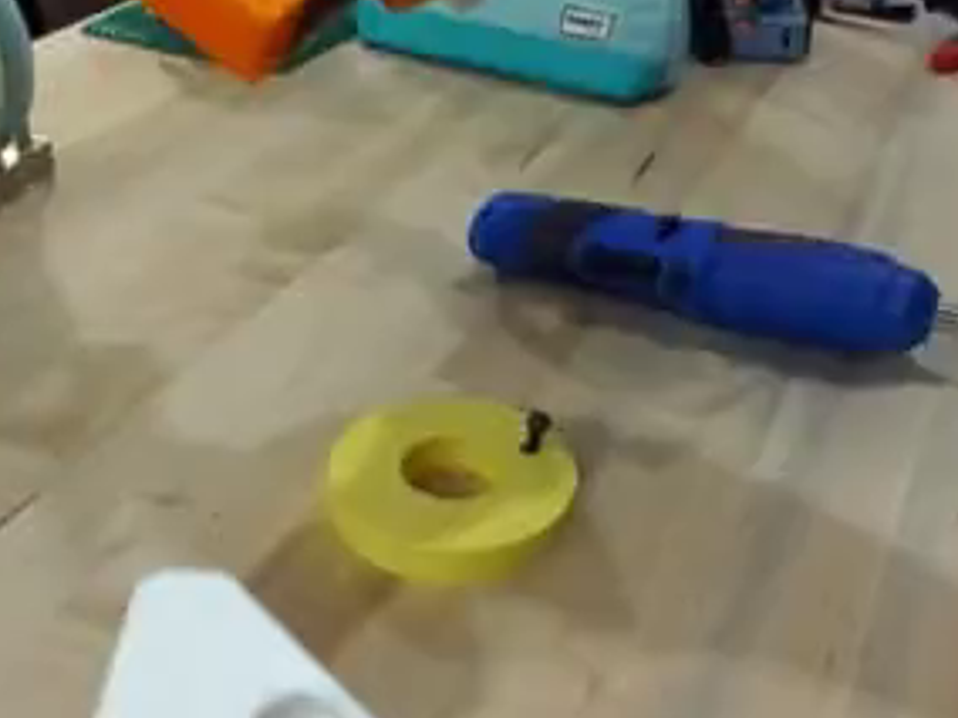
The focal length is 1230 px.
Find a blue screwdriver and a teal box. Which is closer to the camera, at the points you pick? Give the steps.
Blue screwdriver: at (777, 284), depth ≈ 51.5 cm
Teal box: at (575, 28), depth ≈ 75.0 cm
Depths: 51.5 < 75.0
Closer to the camera: blue screwdriver
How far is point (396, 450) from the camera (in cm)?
44.2
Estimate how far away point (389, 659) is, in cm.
38.2
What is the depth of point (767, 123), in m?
0.74
